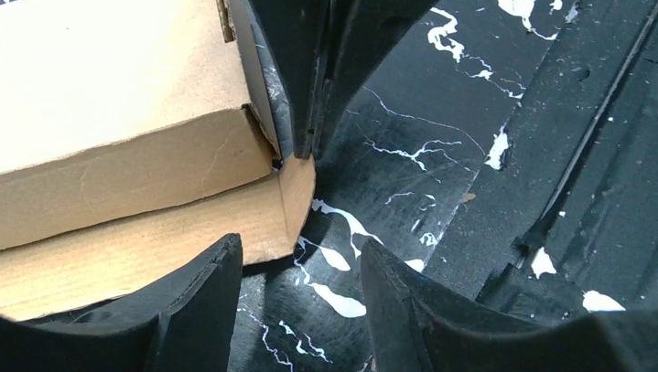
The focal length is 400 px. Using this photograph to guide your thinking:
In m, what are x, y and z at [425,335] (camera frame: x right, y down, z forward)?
(0.017, 0.027, 0.070)

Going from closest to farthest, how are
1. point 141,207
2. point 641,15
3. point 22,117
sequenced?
point 22,117, point 141,207, point 641,15

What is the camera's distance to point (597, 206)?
0.184 meters

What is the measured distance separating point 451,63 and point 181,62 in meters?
0.133

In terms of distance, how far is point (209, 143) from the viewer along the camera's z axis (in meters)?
0.152

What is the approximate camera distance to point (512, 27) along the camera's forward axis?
8.34 inches

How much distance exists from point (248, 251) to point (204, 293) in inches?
3.21

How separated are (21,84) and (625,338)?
7.87 inches

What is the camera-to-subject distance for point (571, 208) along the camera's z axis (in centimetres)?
18.5

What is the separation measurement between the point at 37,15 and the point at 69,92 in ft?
0.162

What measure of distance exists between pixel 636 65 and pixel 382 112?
0.128 meters

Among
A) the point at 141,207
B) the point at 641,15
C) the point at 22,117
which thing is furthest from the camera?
the point at 641,15

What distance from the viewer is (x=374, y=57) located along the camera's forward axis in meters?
0.109

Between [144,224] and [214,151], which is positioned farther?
[144,224]

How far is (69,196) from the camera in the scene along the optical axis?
0.516ft

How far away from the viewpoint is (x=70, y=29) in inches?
6.40

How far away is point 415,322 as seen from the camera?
77 mm

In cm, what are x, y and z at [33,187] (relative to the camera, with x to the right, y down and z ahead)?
(-11.7, 0.1, 14.8)

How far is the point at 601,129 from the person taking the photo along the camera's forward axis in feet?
0.643

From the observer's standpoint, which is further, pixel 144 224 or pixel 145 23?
pixel 144 224

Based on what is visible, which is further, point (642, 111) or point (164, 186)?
point (642, 111)

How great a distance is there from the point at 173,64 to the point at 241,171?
0.051m

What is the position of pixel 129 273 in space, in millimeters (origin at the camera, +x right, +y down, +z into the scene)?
(-92, 41, 176)
